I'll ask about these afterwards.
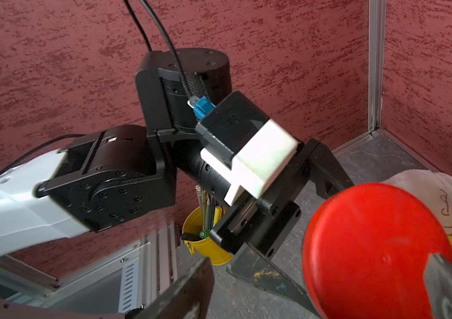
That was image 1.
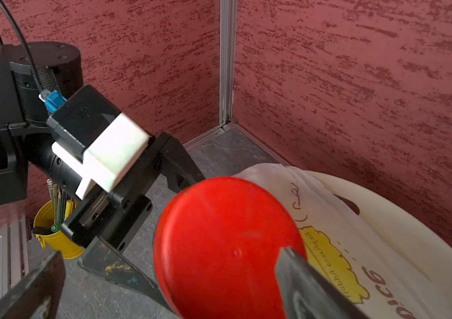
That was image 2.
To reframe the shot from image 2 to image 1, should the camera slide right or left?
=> Left.
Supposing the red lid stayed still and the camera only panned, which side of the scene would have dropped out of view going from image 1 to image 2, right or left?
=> Left.
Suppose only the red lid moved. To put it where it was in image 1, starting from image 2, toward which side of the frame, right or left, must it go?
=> Right.
